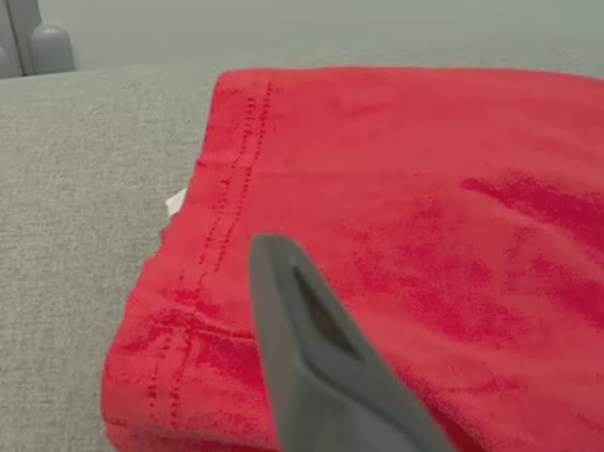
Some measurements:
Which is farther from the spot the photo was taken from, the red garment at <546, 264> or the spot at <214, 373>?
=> The red garment at <546, 264>, I'd say.
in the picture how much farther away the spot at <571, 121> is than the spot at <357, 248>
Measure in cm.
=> It's 3.3 cm farther away.
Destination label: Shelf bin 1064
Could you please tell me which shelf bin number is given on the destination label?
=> The destination label gives shelf bin 1064.
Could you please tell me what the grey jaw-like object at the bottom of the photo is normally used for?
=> Gripping and picking things up
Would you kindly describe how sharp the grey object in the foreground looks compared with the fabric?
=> The grey object in the foreground looks blurrier than the fabric behind it.
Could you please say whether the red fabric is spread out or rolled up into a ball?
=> Spread out
